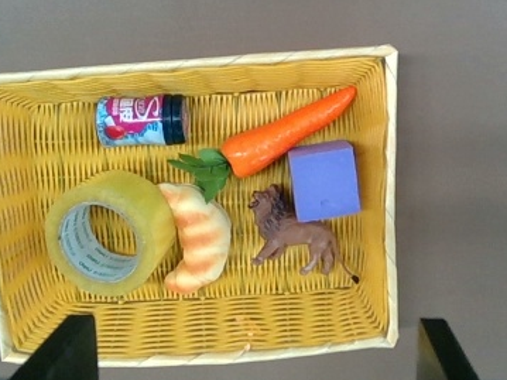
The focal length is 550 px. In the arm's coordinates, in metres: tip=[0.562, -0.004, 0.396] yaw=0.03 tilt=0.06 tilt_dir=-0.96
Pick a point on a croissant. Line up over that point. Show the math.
Croissant: at (202, 222)
Going straight down, the gripper lands at: (271, 132)
Offset right in the picture ≈ -0.069 m
Offset up in the picture ≈ -0.087 m
Picture right, in the arm's axes = (cos(yaw), sin(yaw)) = (cos(0.03), sin(0.03)) = (1.000, 0.030)
Picture up, in the arm's axes = (-sin(yaw), cos(yaw)) = (-0.030, 1.000)
Move = offset right · picture right + offset up · picture up = -0.069 · (1.000, 0.030) + (-0.087) · (-0.030, 1.000) = (-0.066, -0.089) m
Target = tip + move = (0.562, -0.004) + (-0.066, -0.089) = (0.496, -0.093) m
Distance to move = √((-0.066)² + (-0.089)²) = 0.111 m
Lined up before moving (within 0.02 m)? 0.111 ≥ 0.02, so no
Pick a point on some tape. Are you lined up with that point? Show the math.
Tape: at (102, 271)
Going straight down, the gripper lands at: (271, 132)
Offset right in the picture ≈ -0.165 m
Offset up in the picture ≈ -0.132 m
Picture right, in the arm's axes = (cos(yaw), sin(yaw)) = (cos(0.03), sin(0.03)) = (1.000, 0.030)
Picture up, in the arm's axes = (-sin(yaw), cos(yaw)) = (-0.030, 1.000)
Move = offset right · picture right + offset up · picture up = -0.165 · (1.000, 0.030) + (-0.132) · (-0.030, 1.000) = (-0.161, -0.137) m
Target = tip + move = (0.562, -0.004) + (-0.161, -0.137) = (0.401, -0.141) m
Distance to move = √((-0.161)² + (-0.137)²) = 0.211 m
Lined up (within 0.02 m)? 0.211 ≥ 0.02, so no
